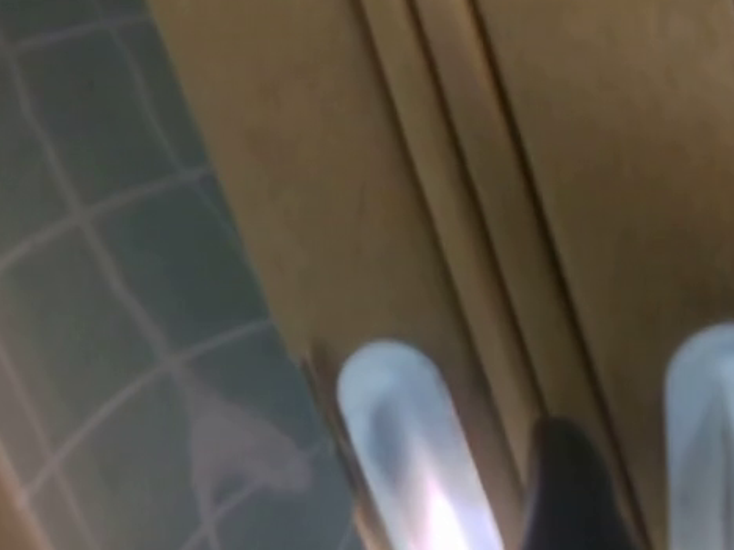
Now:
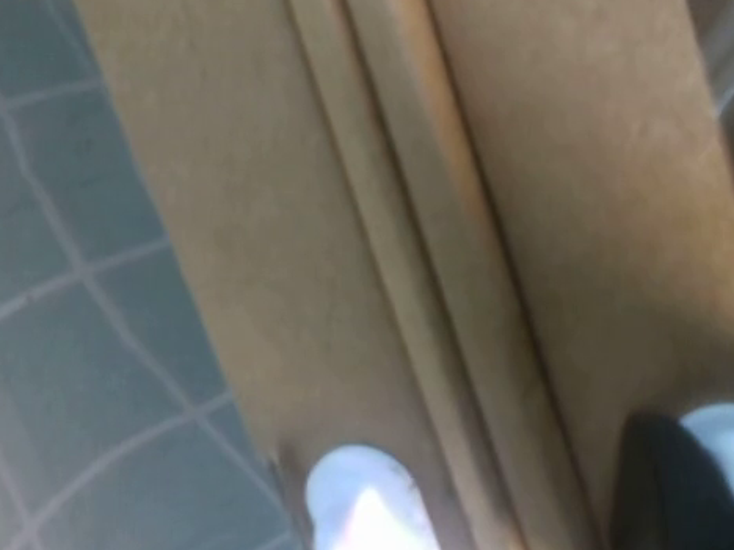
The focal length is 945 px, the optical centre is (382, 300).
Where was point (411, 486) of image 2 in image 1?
[439, 379]
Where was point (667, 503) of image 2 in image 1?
on the gripper
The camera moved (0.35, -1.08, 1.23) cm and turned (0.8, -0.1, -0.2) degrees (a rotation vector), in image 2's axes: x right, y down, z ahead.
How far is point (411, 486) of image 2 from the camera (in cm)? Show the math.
Match in image 1: (439, 379)
Lens distortion: small
Without the rotation = (439, 379) rotated by (-0.8, 0.1, 0.2) degrees = (440, 393)
Disparity in y = 393 - 486 = -93 px
Pixels from centre = 393 - 300 = 93 px
Depth = (focal length * move down - pixels from centre * move ahead) / disparity = (945 * (-1.08) - 93 * 1.23) / (-93) = (-1020.6 - 114.39) / (-93) = -1134.99 / (-93) = 12.2 cm
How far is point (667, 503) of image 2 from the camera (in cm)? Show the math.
Match in image 1: it moves with the camera, so can't triangulate
Depth by eye ≈ 9.0 cm
